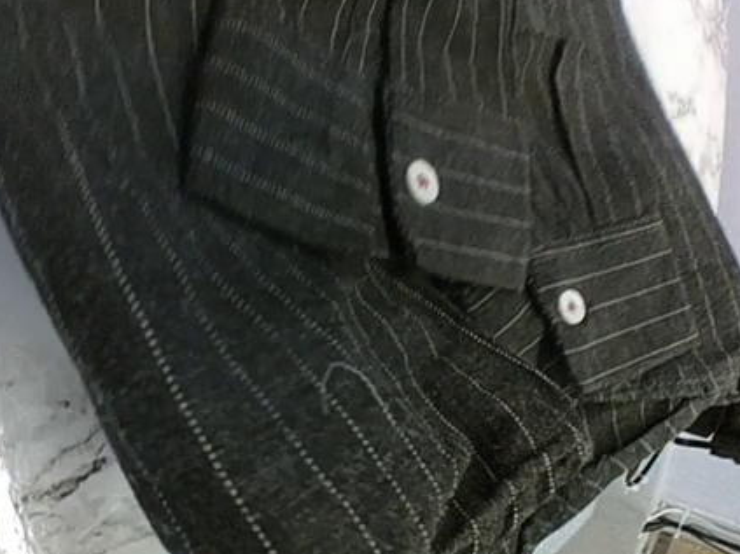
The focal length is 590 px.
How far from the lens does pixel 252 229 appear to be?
12.5 centimetres

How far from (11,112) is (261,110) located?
0.175 ft

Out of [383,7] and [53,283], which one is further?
[383,7]

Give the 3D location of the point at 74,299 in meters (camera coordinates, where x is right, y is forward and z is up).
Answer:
(-0.051, 0.093, -0.004)

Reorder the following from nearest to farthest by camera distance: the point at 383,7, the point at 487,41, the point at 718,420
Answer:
1. the point at 383,7
2. the point at 487,41
3. the point at 718,420

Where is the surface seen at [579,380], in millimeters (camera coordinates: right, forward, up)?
(67, 178, -33)

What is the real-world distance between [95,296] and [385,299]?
0.076 metres

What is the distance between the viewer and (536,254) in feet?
0.608

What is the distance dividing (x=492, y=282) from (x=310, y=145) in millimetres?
69

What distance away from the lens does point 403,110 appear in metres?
0.153

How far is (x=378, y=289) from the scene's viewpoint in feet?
0.488

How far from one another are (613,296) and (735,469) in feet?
2.096

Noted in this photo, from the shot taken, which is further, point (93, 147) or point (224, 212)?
point (224, 212)

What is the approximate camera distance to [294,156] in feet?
0.425

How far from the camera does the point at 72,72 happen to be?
98mm

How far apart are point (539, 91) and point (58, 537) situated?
202mm

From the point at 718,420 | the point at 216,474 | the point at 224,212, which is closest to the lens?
the point at 216,474

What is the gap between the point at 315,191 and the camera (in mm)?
133

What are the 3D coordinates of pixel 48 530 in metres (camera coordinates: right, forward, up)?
(-0.078, 0.119, -0.061)

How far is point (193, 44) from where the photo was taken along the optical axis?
119 millimetres

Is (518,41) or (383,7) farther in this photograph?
(518,41)

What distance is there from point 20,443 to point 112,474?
1.04 inches

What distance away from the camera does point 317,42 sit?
0.137 m
